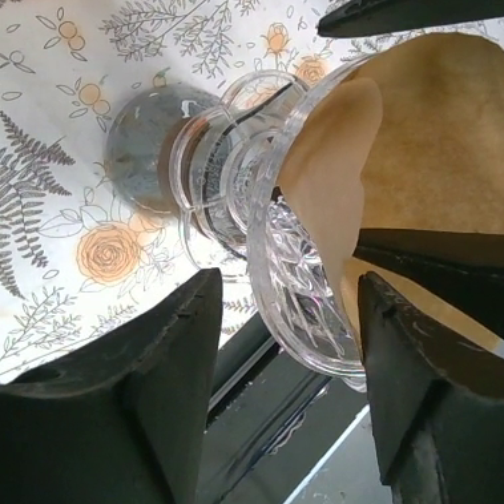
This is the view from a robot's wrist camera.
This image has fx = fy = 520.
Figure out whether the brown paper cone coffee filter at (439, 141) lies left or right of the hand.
Right, no doubt.
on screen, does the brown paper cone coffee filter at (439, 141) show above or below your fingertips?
In the photo, the brown paper cone coffee filter at (439, 141) is above the fingertips.
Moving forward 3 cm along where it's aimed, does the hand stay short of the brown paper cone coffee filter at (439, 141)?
Yes.
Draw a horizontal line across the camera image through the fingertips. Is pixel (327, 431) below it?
Yes.
